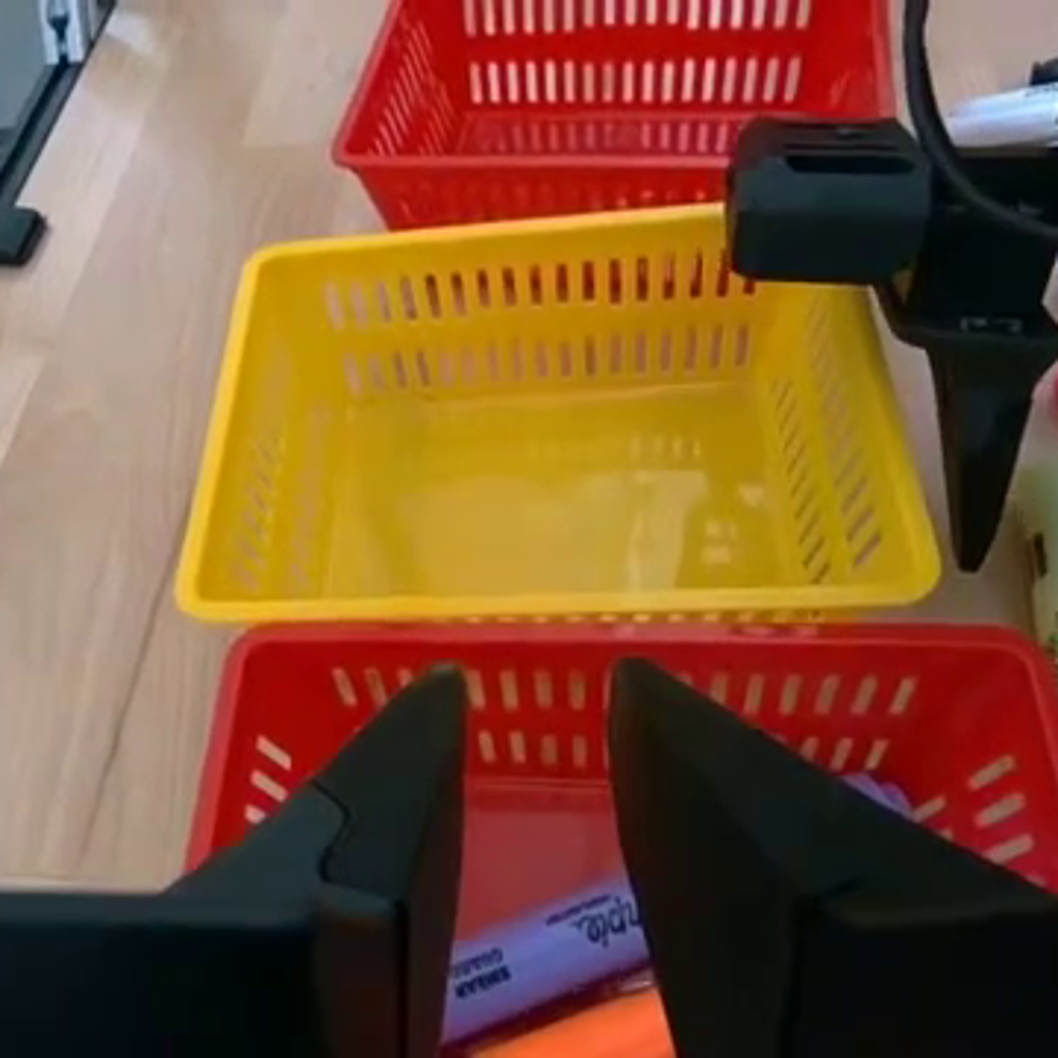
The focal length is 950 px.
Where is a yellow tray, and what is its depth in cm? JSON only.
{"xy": [545, 427], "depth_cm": 27.7}
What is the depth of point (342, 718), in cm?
20.6
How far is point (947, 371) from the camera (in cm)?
19.4
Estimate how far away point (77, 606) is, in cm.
27.0
